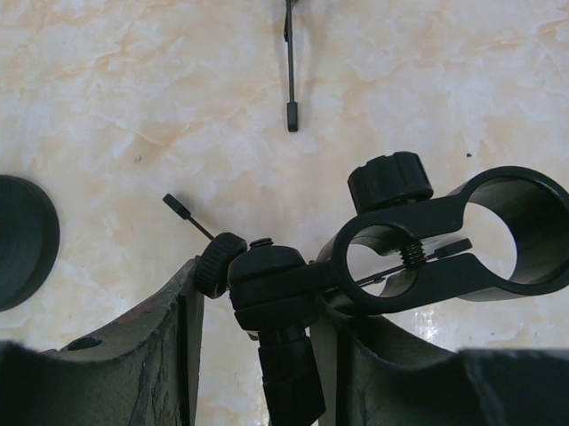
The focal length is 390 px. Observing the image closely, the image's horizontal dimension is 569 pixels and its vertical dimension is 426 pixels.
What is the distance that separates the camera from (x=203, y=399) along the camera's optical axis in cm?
26.1

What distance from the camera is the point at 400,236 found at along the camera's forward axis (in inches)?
4.07

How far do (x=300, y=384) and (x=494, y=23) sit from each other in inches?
12.31

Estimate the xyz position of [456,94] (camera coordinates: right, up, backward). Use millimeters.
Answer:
(127, 87, -288)

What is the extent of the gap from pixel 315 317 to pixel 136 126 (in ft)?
0.846

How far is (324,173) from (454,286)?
195 millimetres

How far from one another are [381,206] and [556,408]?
7.7cm

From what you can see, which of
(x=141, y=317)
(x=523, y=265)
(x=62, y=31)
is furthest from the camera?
(x=62, y=31)

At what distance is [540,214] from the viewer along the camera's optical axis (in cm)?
11.2

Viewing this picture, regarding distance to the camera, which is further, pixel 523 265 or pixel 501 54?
pixel 501 54

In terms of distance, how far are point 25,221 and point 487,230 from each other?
1.109 feet

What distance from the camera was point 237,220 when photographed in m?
0.284

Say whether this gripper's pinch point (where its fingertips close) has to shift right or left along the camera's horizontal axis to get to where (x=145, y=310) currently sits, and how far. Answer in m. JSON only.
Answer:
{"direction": "left", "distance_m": 0.024}

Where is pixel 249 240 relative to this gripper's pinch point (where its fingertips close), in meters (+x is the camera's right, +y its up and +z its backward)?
(-0.016, 0.001, -0.132)

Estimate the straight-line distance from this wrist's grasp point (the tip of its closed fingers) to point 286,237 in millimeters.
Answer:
131

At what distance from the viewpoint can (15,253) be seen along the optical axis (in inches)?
10.97

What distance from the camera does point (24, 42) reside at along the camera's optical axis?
334mm

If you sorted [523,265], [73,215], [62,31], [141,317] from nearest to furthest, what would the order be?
[141,317] → [523,265] → [73,215] → [62,31]

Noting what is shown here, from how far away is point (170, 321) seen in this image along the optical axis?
0.298 ft

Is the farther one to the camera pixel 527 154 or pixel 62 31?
pixel 62 31

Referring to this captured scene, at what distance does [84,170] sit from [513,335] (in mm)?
335

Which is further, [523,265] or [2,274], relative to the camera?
[2,274]

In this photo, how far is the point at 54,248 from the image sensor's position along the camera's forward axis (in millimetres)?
290

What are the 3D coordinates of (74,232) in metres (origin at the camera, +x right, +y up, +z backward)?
(-0.165, -0.016, -0.294)

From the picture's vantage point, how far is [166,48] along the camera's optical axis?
0.319 metres

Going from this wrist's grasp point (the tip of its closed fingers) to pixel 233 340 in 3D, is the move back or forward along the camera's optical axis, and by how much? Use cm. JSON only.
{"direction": "forward", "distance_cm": 11.9}

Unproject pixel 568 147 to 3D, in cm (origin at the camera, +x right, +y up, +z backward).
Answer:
(19.7, 4.5, -27.3)
